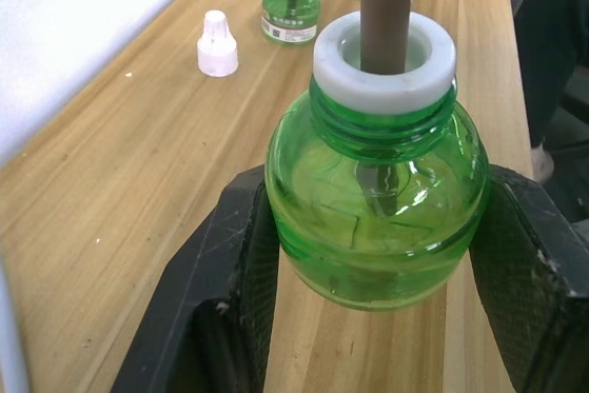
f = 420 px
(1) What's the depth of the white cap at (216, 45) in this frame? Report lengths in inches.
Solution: 10 in
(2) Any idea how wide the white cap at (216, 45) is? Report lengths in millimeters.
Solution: 23 mm
